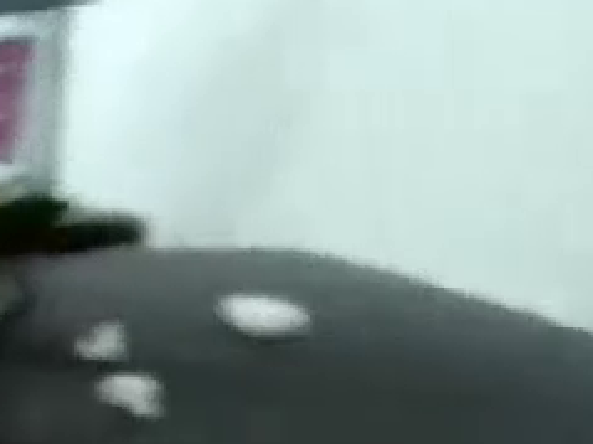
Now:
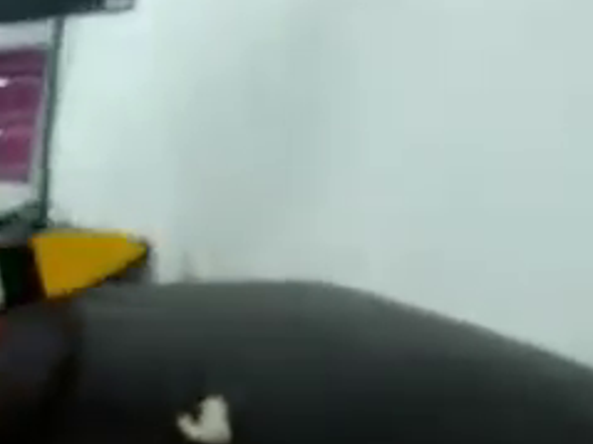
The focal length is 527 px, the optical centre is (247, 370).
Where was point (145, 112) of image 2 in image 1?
[143, 96]
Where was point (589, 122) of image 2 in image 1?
[536, 80]
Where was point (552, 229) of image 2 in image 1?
[503, 186]
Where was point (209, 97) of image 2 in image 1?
[199, 79]
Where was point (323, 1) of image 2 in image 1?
out of view
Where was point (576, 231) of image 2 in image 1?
[527, 187]
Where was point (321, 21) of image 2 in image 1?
[294, 1]
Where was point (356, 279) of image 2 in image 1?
[327, 245]
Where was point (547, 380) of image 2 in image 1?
[480, 327]
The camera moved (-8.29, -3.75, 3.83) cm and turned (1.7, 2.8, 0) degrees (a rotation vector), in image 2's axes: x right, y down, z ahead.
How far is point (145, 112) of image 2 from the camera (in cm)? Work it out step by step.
In image 1: (143, 96)
Lens distortion: too large to triangulate
Estimated depth ≈ 135.6 cm
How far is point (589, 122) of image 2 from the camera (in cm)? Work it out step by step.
In image 1: (536, 80)
Lens distortion: too large to triangulate
Estimated depth ≈ 46.8 cm
